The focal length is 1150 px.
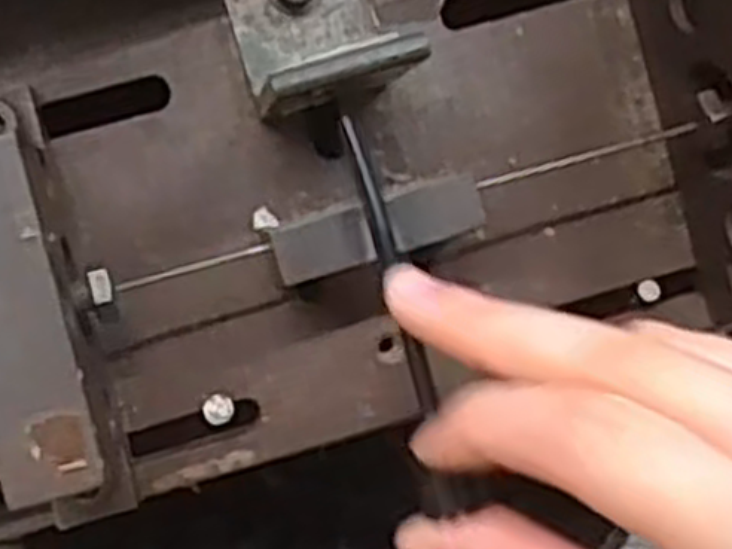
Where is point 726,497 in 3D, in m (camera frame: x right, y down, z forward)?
(0.057, 0.036, 0.189)

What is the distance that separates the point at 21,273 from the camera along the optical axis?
21.5 cm

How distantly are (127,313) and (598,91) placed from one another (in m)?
0.136

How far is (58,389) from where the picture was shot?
217 mm

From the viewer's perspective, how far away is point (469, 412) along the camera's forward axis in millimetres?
217

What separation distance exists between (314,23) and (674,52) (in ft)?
0.297

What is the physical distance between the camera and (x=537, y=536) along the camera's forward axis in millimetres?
233

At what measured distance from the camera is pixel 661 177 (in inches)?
12.21

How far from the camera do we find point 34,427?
0.712 ft

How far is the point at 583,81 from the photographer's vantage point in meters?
0.306

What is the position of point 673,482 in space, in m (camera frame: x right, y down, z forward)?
(0.050, 0.034, 0.192)

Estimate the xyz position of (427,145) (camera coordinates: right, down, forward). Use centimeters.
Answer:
(1.5, -3.3, 29.9)

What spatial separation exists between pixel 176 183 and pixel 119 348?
0.044 meters

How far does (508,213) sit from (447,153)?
2.2 cm

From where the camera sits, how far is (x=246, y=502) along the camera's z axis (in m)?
0.485

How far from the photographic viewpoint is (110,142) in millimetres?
286

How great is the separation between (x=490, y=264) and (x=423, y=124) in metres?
0.040
